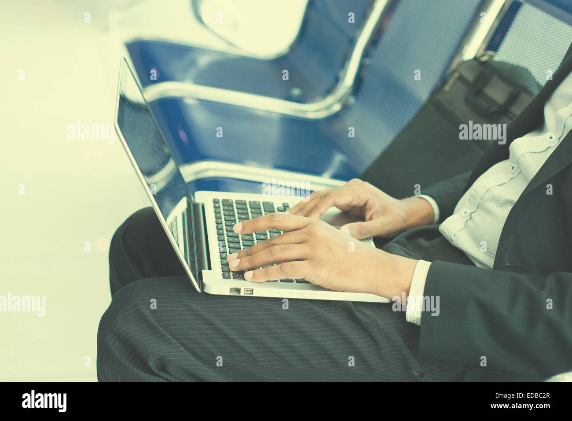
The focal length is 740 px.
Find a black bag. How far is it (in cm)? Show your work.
Location: (442, 123)
Opposite edges: (381, 188), (523, 68)
Apparent size = sqrt((523 - 381)^2 + (188 - 68)^2) = 186 px
Physical size ≈ 31.1 cm
Depth = focal length * physical size / apparent size = 740 * 31.1 / 186 = 123.7 cm
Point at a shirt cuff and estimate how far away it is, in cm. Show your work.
Location: (417, 293)
Opposite edges: (411, 322), (423, 260)
Apparent size = sqrt((423 - 411)^2 + (322 - 260)^2) = 63 px
Physical size ≈ 7.1 cm
Depth = focal length * physical size / apparent size = 740 * 7.1 / 63 = 83.4 cm
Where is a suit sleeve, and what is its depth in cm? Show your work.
Location: (448, 193)
Opposite edges: (438, 221), (469, 171)
Apparent size = sqrt((469 - 438)^2 + (221 - 171)^2) = 59 px
Physical size ≈ 8.5 cm
Depth = focal length * physical size / apparent size = 740 * 8.5 / 59 = 106.6 cm
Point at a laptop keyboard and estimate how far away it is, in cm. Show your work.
Location: (242, 241)
Opposite edges: (232, 200), (266, 281)
Apparent size = sqrt((266 - 232)^2 + (281 - 200)^2) = 88 px
Physical size ≈ 11.5 cm
Depth = focal length * physical size / apparent size = 740 * 11.5 / 88 = 96.7 cm
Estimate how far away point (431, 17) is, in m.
1.297
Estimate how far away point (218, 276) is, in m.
0.830
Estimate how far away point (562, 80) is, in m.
0.940
